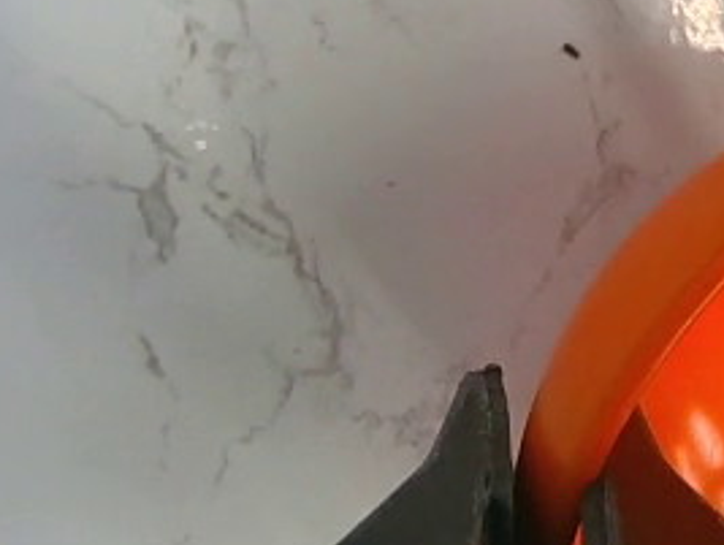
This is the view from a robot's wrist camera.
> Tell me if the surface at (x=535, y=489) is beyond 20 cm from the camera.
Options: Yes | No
No
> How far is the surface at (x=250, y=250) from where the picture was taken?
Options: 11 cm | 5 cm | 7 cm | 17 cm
17 cm
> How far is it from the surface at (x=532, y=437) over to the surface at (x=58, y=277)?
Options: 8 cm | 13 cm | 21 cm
8 cm
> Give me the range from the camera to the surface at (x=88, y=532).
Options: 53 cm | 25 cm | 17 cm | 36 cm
17 cm
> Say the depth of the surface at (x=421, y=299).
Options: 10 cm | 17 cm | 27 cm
17 cm
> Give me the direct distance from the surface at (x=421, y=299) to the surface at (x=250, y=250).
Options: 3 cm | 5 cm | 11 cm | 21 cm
3 cm
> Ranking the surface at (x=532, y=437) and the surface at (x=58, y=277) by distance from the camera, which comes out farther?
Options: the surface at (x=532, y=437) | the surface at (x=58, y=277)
the surface at (x=58, y=277)
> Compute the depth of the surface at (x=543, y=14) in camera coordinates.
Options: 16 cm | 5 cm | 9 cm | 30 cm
16 cm
